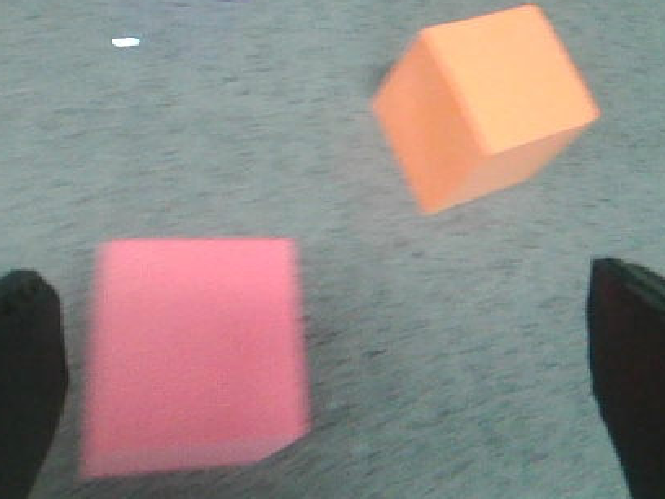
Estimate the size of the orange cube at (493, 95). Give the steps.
Actual span ≈ 8.5 cm
Opposite edges: (390, 144), (570, 59)
Span in the image = √((570 - 390)² + (144 - 59)²) = 199 px
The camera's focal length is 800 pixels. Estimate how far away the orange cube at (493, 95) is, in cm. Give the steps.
Distance = focal length × actual span / span in the image = 800 × 8.5 / 199 = 34.2 cm
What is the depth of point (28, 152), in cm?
31.3
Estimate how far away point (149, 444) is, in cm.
22.1
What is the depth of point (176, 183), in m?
0.325
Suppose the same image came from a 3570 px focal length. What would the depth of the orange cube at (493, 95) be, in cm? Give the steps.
Distance = focal length × actual span / span in the image = 3570 × 8.5 / 199 = 152.5 cm
